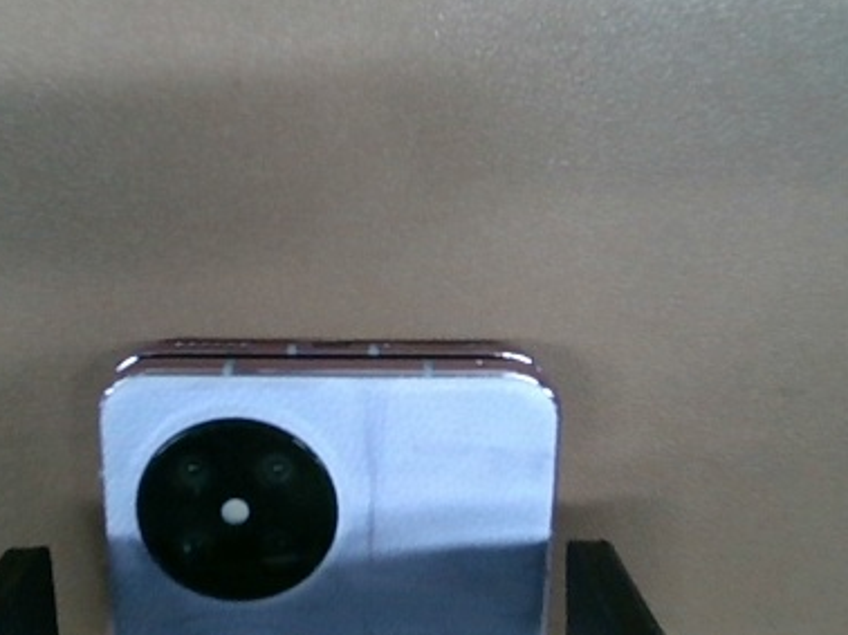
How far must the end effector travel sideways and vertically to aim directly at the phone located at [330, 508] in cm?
0.5 cm right; 2.0 cm up.
